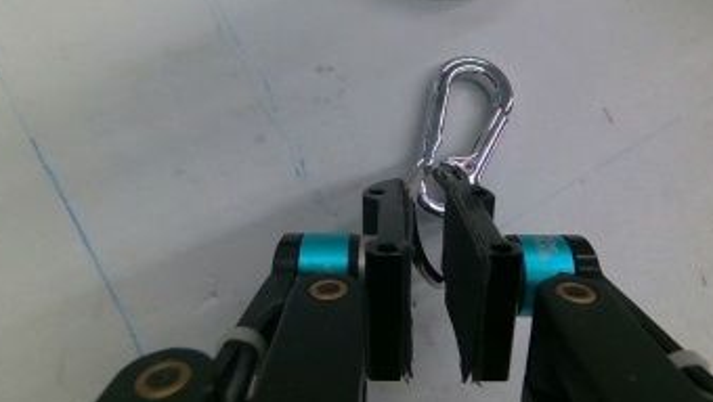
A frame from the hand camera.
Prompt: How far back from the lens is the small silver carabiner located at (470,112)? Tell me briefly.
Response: 13.0 centimeters, roughly.

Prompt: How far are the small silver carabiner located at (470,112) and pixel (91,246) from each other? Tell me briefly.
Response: Around 10.4 centimeters, point to point.

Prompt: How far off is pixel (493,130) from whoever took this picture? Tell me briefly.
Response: It's 12.8 centimeters away.

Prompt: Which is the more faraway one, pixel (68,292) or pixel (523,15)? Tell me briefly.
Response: Pixel (523,15).

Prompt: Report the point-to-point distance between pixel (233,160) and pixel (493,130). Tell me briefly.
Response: I'd say 7.2 centimeters.

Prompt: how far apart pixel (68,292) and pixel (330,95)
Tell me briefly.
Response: I'd say 7.9 centimeters.

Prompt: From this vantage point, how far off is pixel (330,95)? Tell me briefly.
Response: It's roughly 12.5 centimeters from the lens.

